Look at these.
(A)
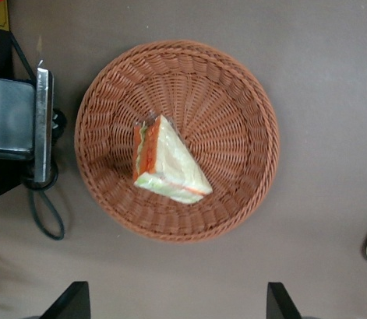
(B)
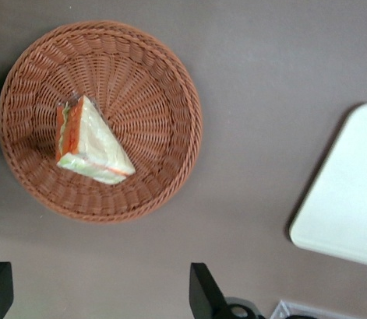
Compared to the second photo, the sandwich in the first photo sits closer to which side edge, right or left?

Right.

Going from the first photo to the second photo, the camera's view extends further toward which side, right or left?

Right.

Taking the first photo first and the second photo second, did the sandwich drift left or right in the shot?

Left.

